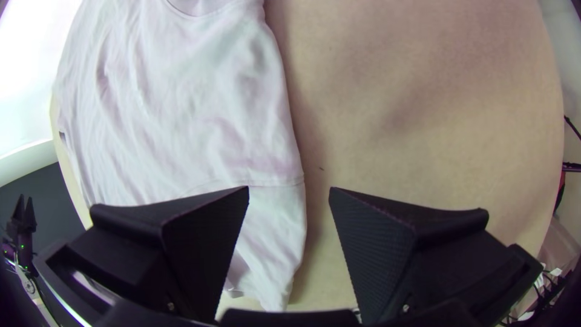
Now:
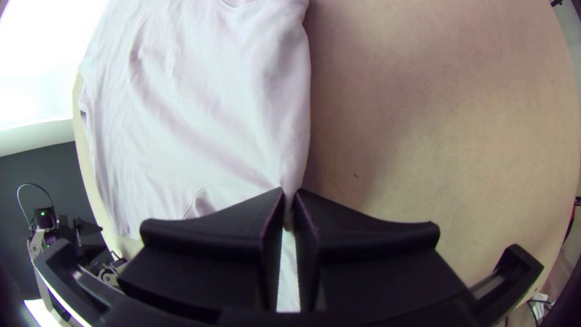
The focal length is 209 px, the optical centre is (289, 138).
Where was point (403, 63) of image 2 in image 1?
[360, 53]
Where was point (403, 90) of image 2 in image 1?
[362, 80]
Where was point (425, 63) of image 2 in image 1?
[383, 51]
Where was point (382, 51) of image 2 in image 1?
[336, 43]
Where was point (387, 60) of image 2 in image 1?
[342, 52]
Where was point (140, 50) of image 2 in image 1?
[105, 66]
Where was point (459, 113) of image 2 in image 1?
[424, 98]
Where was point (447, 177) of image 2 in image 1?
[417, 163]
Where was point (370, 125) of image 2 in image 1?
[330, 118]
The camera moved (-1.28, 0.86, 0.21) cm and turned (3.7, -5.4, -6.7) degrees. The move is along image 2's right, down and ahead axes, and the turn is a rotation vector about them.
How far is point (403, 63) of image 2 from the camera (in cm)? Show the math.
Match in image 1: (360, 53)
Lens distortion: too large to triangulate
Estimated depth ≈ 11.6 cm
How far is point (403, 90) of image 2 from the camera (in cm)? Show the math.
Match in image 1: (362, 80)
Lens distortion: too large to triangulate
Estimated depth ≈ 11.9 cm
